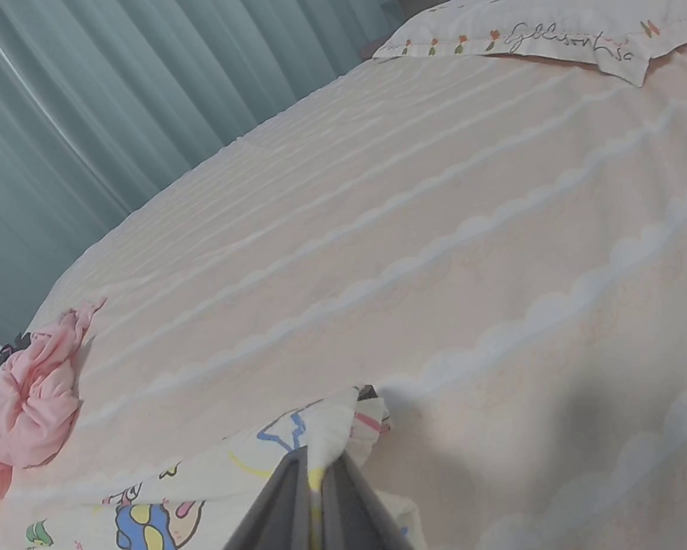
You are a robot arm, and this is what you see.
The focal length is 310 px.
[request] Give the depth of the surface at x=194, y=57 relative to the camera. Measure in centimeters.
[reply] 101 centimeters
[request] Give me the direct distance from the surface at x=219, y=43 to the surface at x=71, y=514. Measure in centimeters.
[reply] 145 centimeters
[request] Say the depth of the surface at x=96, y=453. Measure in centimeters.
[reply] 18 centimeters
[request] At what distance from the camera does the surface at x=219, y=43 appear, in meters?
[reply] 1.01 meters
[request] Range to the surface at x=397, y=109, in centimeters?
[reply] 42 centimeters
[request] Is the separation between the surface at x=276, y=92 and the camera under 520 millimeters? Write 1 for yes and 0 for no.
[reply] 0
